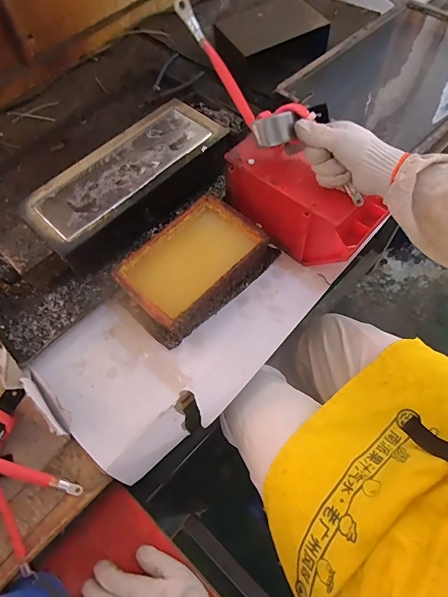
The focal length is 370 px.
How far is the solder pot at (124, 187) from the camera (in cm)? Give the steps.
Edge pixels: (49, 245), (213, 121)
Actual span ≈ 34.7 cm
Apparent span = sqrt((213 - 49)^2 + (245 - 121)^2) = 206 px
Depth = focal length * actual span / apparent span = 370 * 34.7 / 206 = 62.3 cm
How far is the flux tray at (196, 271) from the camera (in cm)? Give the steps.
Edge pixels: (137, 322), (255, 224)
Actual span ≈ 22.8 cm
Apparent span = sqrt((255 - 137)^2 + (322 - 224)^2) = 153 px
Depth = focal length * actual span / apparent span = 370 * 22.8 / 153 = 55.1 cm
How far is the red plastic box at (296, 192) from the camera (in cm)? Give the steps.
Edge pixels: (224, 157), (366, 239)
Actual span ≈ 24.7 cm
Apparent span = sqrt((366 - 224)^2 + (239 - 157)^2) = 164 px
Depth = focal length * actual span / apparent span = 370 * 24.7 / 164 = 55.7 cm
